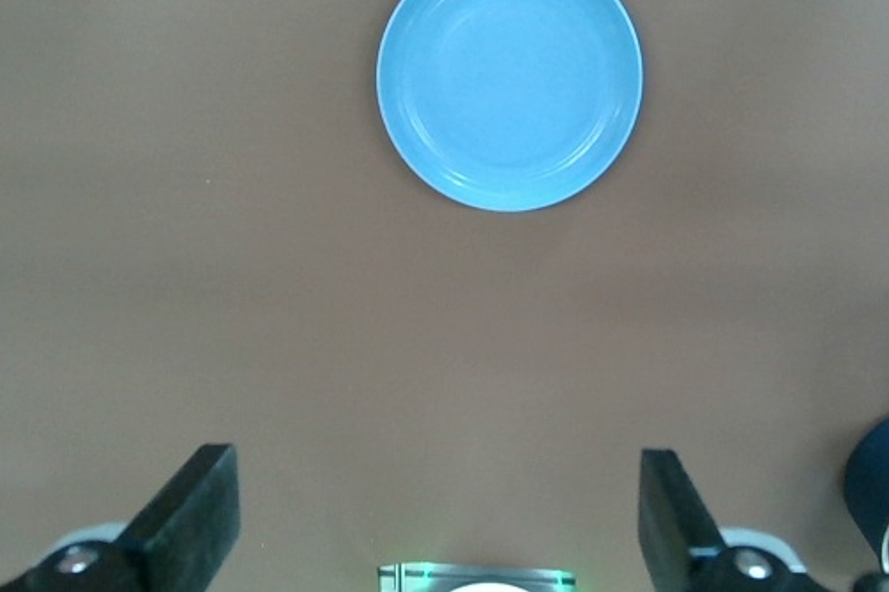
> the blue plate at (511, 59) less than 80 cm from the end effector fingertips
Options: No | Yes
Yes
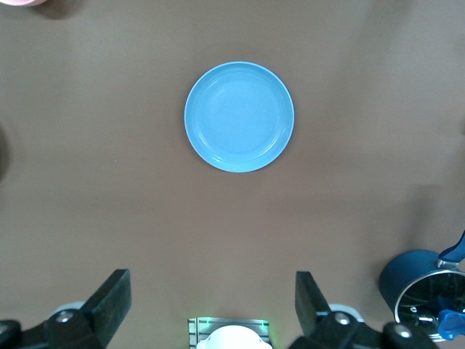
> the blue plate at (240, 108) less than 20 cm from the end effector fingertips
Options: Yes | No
No
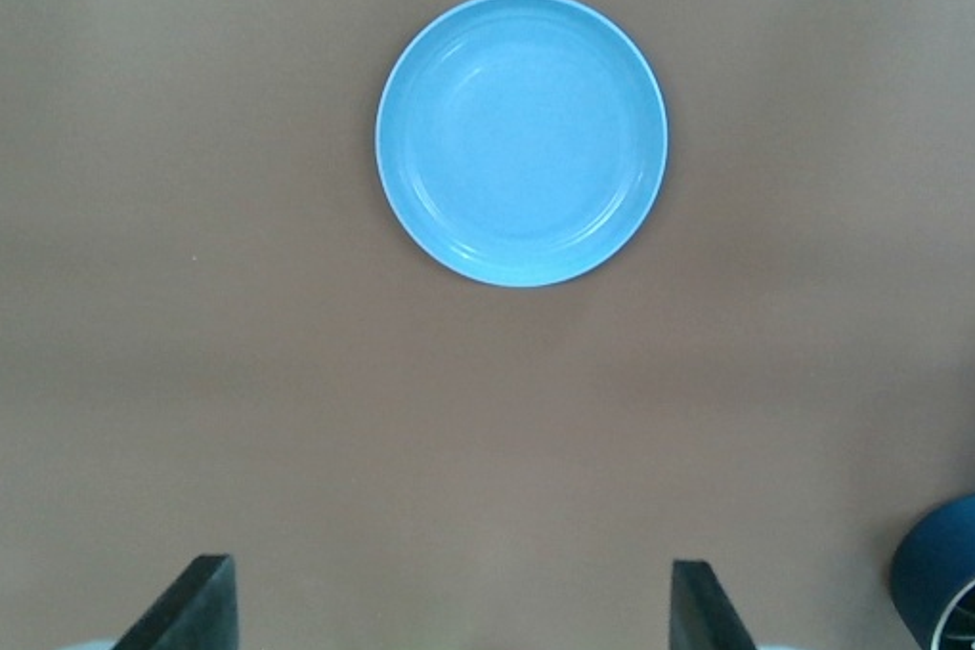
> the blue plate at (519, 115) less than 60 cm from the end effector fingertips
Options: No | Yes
Yes
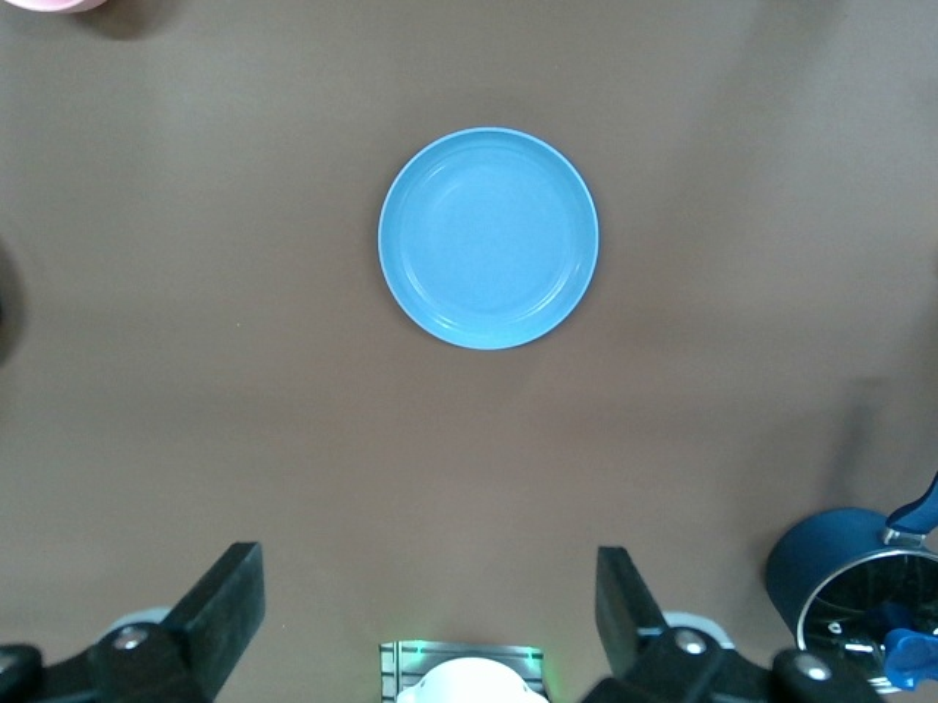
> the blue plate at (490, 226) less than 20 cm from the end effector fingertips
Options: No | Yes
No
